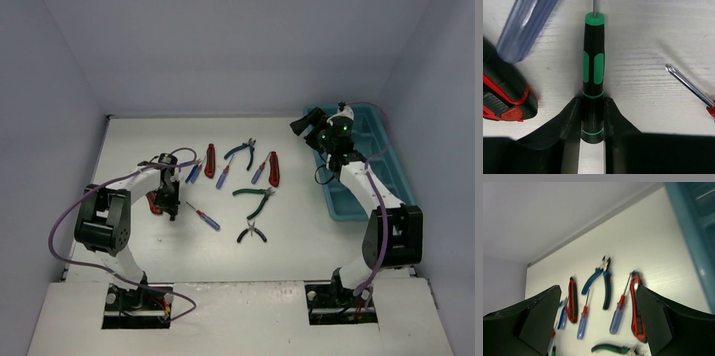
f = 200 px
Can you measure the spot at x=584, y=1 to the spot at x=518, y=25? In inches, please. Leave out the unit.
1.4
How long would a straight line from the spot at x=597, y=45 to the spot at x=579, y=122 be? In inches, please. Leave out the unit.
1.9
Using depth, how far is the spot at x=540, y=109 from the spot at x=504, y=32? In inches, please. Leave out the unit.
2.6
